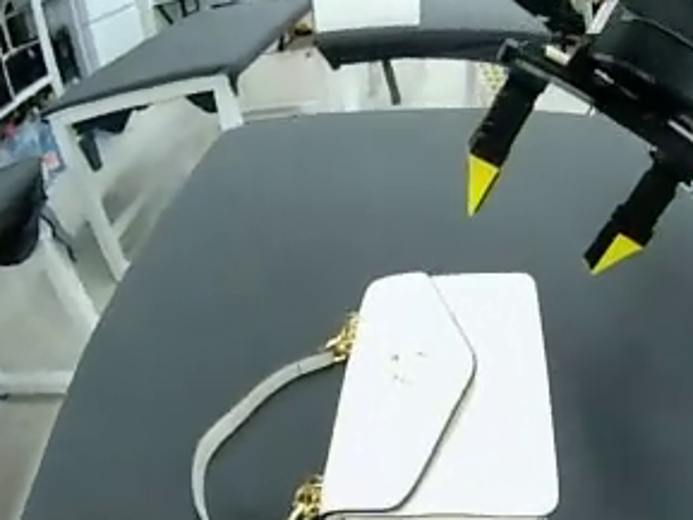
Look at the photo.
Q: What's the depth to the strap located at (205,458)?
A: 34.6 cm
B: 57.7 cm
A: A
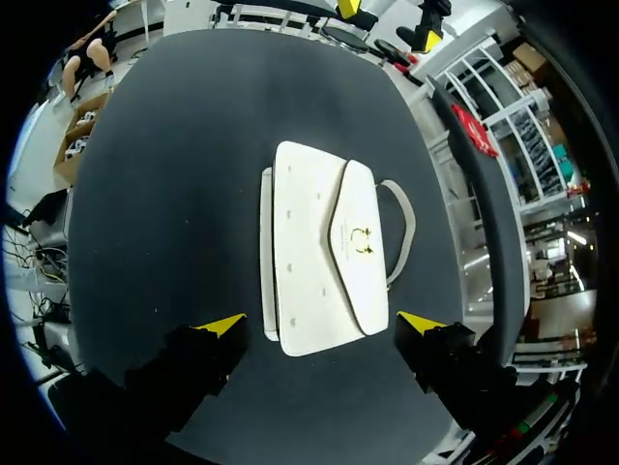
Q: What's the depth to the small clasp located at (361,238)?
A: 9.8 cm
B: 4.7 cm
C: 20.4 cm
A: C
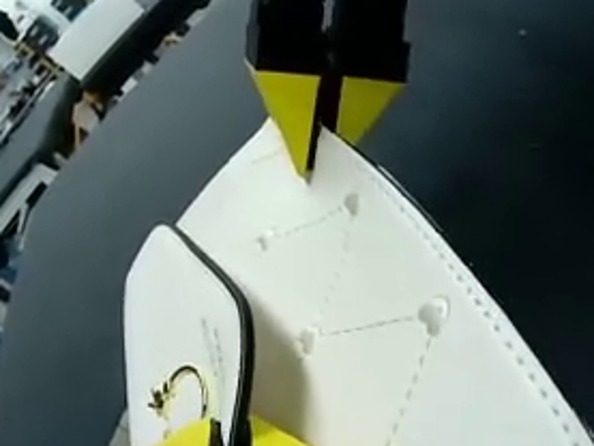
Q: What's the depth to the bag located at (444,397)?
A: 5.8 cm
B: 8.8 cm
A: B
